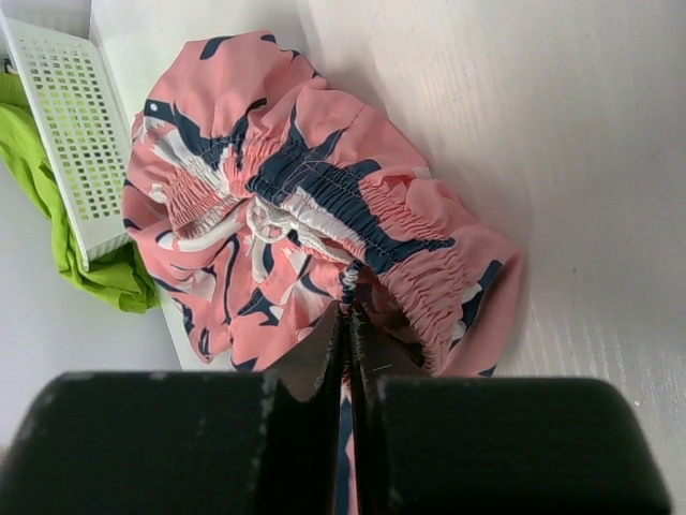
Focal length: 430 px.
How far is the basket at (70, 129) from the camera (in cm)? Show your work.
Real span ≈ 11.4 cm
Edges: (42, 139), (121, 112)
Span in pixels = √((121 − 42)² + (139 − 112)²) = 83 px
Distance = focal length × real span / span in pixels = 430 × 11.4 / 83 = 59.1 cm
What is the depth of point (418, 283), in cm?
16.0
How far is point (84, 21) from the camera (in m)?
0.562
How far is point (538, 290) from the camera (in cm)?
17.8
